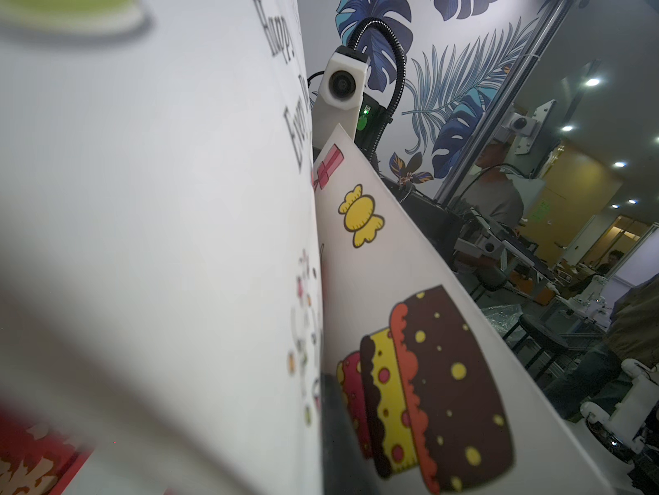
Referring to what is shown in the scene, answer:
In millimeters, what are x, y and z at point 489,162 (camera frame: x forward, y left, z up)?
(742, -426, 214)

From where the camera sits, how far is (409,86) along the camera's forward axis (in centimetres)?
65.5

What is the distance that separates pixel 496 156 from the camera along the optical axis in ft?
2.411

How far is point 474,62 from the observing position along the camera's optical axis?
0.643m

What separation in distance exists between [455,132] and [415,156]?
11.1 cm

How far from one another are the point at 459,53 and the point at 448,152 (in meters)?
0.211

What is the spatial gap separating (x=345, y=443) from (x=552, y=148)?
0.709m

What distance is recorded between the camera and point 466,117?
0.696 metres

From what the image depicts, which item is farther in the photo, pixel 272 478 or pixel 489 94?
pixel 489 94

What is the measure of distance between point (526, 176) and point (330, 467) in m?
0.727

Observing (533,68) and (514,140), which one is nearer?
(533,68)

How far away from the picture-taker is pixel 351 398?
7.1cm

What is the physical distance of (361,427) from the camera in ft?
0.219

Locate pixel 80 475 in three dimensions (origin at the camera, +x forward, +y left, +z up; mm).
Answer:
(302, 271, -231)

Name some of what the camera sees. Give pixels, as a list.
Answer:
- bag [146,215]

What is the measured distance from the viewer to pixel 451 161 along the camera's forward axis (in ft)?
2.433

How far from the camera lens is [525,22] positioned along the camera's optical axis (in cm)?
61.6
